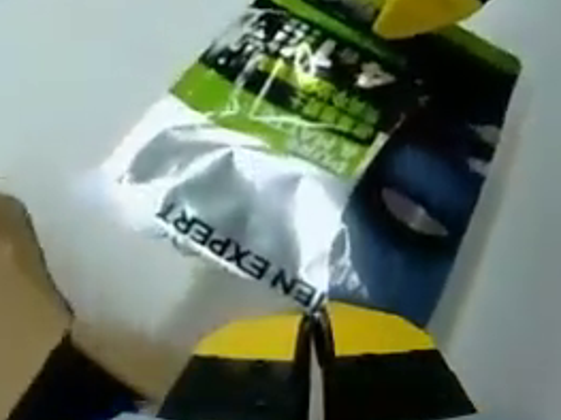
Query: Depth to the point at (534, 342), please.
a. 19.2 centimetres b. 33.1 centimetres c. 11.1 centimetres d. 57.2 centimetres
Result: a
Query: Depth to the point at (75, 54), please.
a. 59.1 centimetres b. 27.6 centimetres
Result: b
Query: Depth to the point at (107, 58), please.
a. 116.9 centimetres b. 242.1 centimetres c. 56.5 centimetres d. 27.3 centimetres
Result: d
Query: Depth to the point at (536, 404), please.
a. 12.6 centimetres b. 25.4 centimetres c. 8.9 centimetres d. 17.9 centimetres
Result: d
